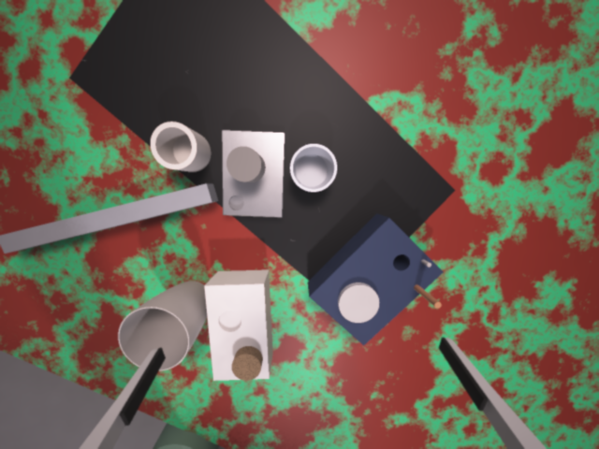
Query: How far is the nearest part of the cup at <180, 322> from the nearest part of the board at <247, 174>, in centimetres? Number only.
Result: 9.1
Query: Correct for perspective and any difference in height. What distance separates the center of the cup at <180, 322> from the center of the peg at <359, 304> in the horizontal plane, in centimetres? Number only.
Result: 20.2
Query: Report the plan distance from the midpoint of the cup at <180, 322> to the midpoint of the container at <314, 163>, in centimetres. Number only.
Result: 22.1
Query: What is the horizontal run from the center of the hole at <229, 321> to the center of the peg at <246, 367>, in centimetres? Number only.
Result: 5.0
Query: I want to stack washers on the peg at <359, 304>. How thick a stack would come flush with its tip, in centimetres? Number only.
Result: 0.7
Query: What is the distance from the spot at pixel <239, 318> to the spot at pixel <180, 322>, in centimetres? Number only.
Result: 8.6
